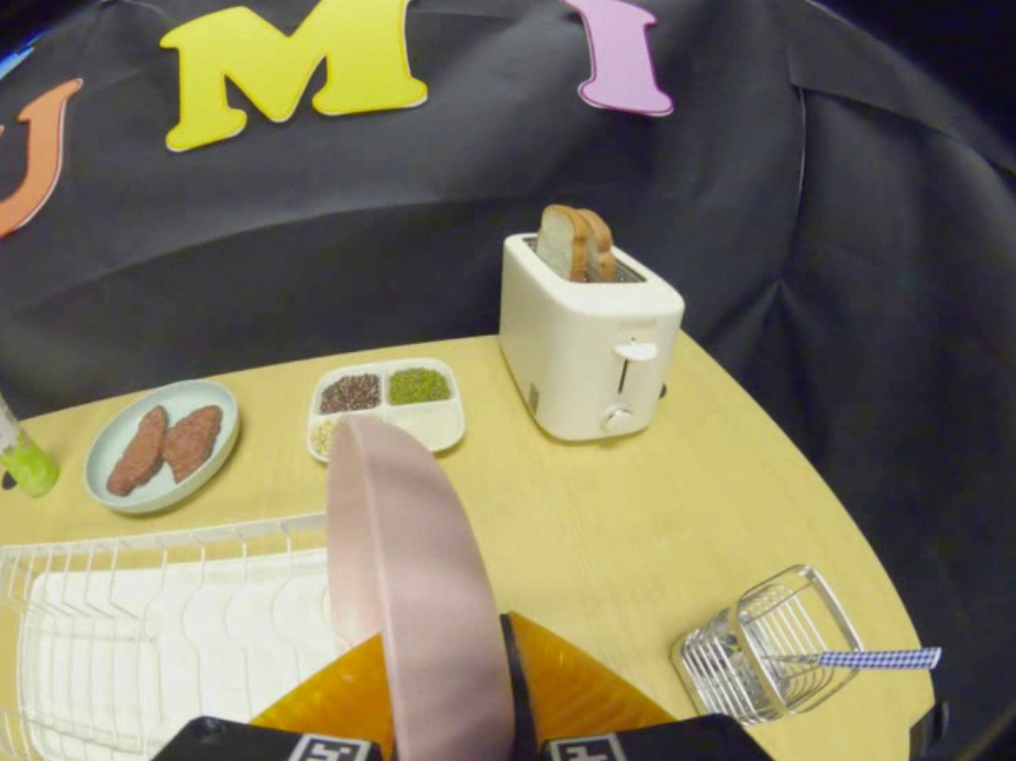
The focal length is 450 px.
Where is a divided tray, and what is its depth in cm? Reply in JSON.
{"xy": [386, 406], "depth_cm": 49.3}
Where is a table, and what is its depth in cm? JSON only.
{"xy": [618, 533], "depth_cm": 36.2}
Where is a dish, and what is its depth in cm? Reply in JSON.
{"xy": [162, 445], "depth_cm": 43.7}
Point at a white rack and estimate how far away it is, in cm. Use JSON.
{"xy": [120, 645], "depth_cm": 25.8}
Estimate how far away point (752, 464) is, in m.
0.406
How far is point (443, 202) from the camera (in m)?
0.522
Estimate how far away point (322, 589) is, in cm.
31.7
